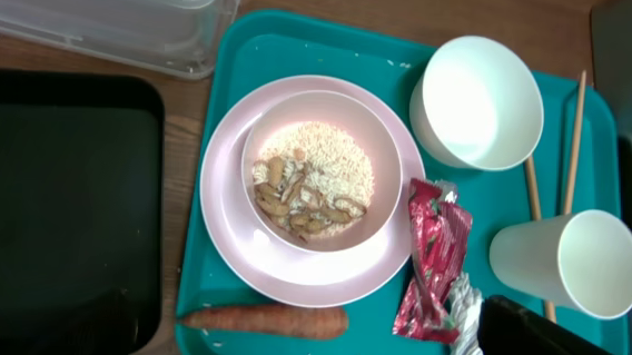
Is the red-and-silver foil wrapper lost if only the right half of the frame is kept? No.
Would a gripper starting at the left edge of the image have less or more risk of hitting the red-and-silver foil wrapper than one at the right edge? Less.
